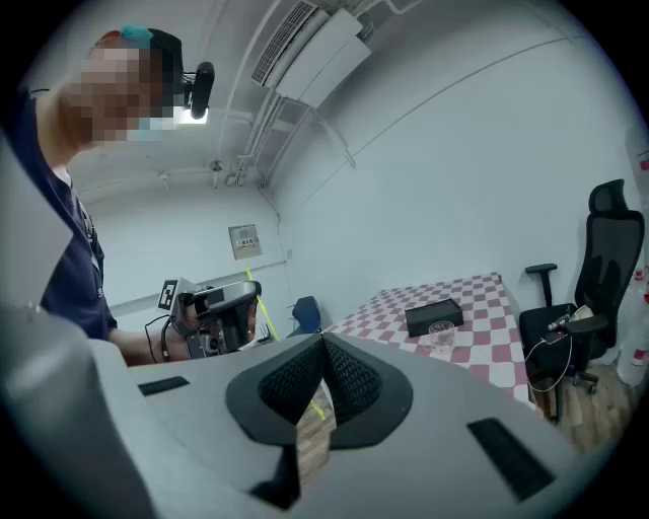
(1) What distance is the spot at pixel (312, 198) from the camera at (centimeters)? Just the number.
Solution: 196
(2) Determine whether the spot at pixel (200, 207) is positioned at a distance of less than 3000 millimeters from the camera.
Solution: yes
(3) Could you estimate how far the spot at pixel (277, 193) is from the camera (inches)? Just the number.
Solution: 103
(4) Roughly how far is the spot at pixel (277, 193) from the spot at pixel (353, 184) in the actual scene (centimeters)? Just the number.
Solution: 170
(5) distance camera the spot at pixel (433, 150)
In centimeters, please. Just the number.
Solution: 86
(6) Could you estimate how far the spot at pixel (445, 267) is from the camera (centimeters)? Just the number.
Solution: 100
